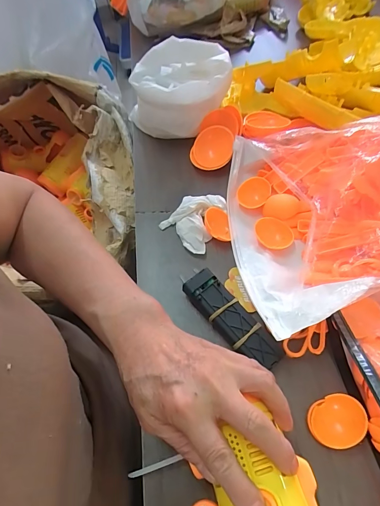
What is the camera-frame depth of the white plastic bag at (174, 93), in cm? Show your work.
Edge pixels: (129, 82), (231, 82)
Physical span across the view ≈ 13.9 cm
Span in the image = 231 - 129 = 102 px
Focal length ≈ 320 px
Distance = focal length * physical span / span in the image = 320 * 13.9 / 102 = 43.6 cm
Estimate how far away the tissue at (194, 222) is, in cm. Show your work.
Edge pixels: (222, 196), (183, 246)
Physical span across the view ≈ 7.2 cm
Span in the image = sqrt((222 - 183)^2 + (246 - 196)^2) = 63 px
Distance = focal length * physical span / span in the image = 320 * 7.2 / 63 = 36.6 cm
